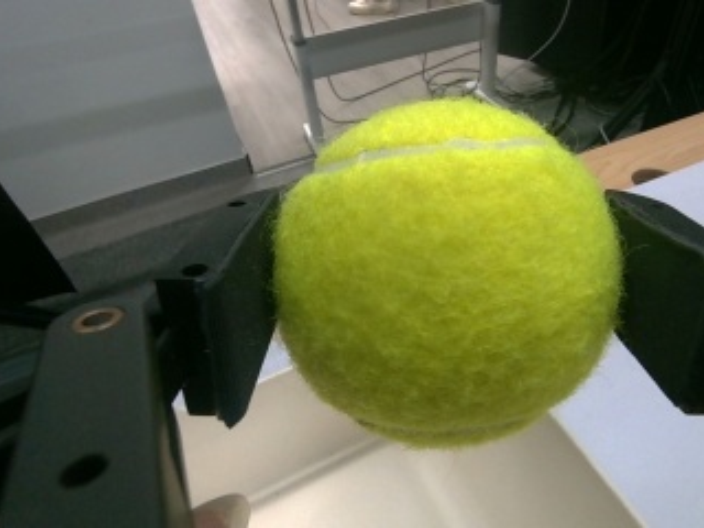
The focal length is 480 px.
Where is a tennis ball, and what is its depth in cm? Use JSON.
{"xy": [445, 271], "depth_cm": 7.9}
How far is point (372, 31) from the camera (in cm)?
170.9
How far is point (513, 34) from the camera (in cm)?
202.7
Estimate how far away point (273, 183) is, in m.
1.743
